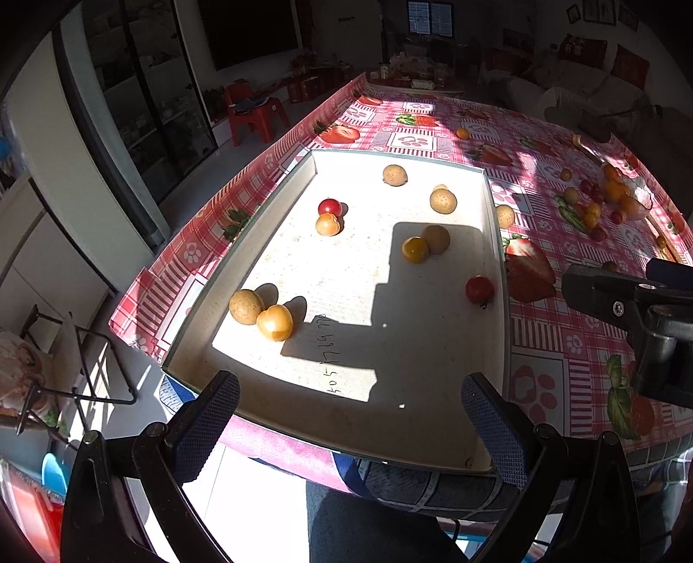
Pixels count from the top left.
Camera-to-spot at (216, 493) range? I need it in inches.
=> Estimated at 21.5in.
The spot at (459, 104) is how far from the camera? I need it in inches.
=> I'd estimate 20.1in.
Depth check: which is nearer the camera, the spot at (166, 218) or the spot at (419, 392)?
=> The nearer one is the spot at (419, 392).
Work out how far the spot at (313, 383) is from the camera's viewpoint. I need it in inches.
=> 6.4in.
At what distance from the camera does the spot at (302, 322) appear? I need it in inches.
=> The spot at (302, 322) sits about 7.5in away.
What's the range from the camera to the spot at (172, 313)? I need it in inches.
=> 7.3in from the camera.
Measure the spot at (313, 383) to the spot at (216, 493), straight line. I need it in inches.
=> Just about 29.0in.
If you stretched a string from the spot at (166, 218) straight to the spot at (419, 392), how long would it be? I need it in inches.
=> Straight line: 66.8in.
